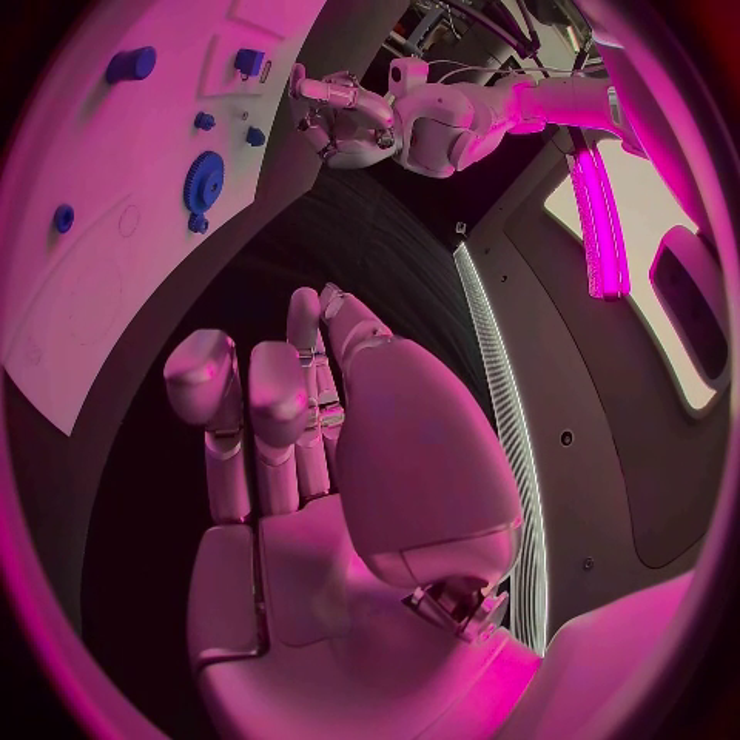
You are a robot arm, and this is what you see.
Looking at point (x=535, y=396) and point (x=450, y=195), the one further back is point (x=450, y=195).
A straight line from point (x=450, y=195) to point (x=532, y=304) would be 1.8 metres long.
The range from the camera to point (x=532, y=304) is 1.4 metres.
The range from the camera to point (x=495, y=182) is 2.1 metres.
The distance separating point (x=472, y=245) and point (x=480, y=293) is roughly 0.8 metres.
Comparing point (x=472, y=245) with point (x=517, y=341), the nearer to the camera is point (x=517, y=341).
